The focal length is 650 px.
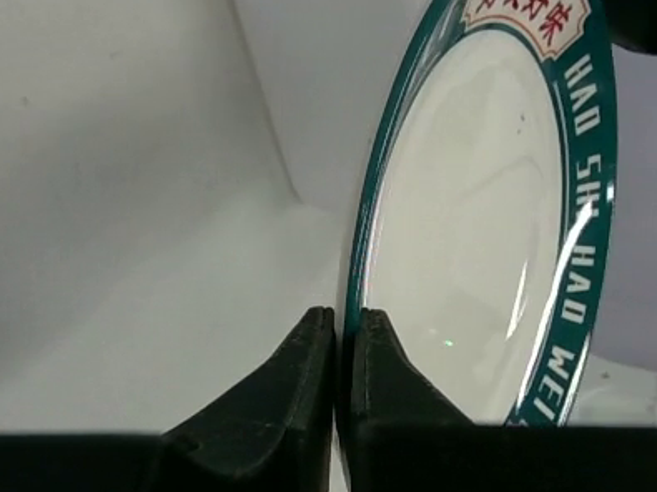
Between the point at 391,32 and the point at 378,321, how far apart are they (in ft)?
0.870

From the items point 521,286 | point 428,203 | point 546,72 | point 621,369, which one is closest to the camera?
point 428,203

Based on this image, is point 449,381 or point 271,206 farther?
point 271,206

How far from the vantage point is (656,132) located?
679 millimetres

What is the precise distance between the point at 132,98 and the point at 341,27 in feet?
0.411

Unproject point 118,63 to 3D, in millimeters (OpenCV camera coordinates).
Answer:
(-110, -96, 350)

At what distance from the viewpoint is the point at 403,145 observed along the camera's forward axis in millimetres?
160

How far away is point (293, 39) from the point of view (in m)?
0.407

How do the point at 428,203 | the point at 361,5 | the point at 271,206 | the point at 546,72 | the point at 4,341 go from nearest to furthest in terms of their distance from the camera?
the point at 428,203 → the point at 546,72 → the point at 4,341 → the point at 361,5 → the point at 271,206

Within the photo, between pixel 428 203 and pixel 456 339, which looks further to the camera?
pixel 456 339

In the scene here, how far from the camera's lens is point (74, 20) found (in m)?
0.325

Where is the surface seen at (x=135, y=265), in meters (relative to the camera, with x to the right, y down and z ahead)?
(-0.104, 0.010, 0.360)

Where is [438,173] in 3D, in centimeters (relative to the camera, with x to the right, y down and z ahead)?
(3.0, -2.0, 17.8)

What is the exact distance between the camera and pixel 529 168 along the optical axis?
230 millimetres

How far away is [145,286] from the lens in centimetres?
36.6

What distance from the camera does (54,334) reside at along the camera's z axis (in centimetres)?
31.6

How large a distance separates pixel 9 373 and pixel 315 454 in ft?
0.777

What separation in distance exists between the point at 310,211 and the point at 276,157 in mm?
59

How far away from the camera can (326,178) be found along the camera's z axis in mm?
456

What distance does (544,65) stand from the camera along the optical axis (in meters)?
0.207

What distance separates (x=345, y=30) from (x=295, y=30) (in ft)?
0.125

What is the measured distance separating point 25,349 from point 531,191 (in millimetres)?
233

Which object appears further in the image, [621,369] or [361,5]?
[621,369]
